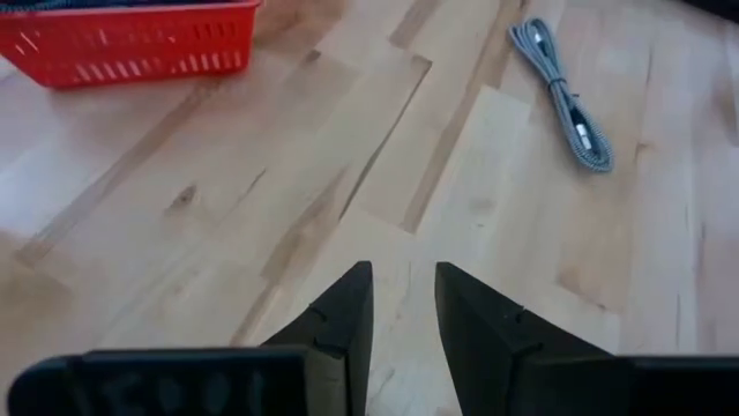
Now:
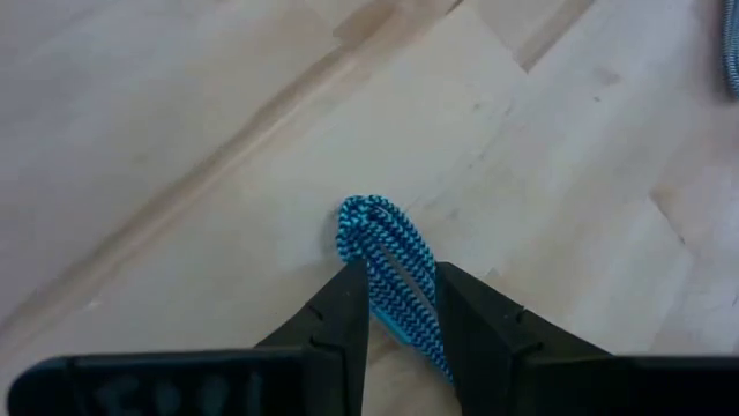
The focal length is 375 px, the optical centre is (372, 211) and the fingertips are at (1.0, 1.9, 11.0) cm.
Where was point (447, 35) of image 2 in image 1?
[345, 237]
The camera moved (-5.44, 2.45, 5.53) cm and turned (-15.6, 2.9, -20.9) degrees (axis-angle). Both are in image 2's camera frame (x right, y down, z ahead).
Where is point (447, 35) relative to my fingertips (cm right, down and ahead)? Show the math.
Match in image 1: (345, 237)
Lens distortion: small
With the camera's turn undone = (345, 237) rotated by (15.6, -2.9, 20.9) degrees = (336, 121)
Disparity in x = 336 - 447 = -111 px
Pixels from centre = 336 - 372 = -36 px
Depth = (focal length * move right - pixels from centre * move ahead) / disparity = (375 * (-5.44) - (-36) * 5.53) / (-111) = (-2040 - (-199.08)) / (-111) = -1840.92 / (-111) = 16.6 cm
Right of the camera = (x - centre x) * depth / focal length = (447 - 372) * 16.6 / 375 = 3.3 cm
Down from the camera = (y - centre y) * depth / focal length = (35 - 211) * 16.6 / 375 = -7.8 cm
Offset = (right, down, depth) - fingertips = (3.3, -7.8, 16.6) - (1.0, 1.9, 11.0) = (2.3, -9.7, 5.6) cm
Between the fingers? no
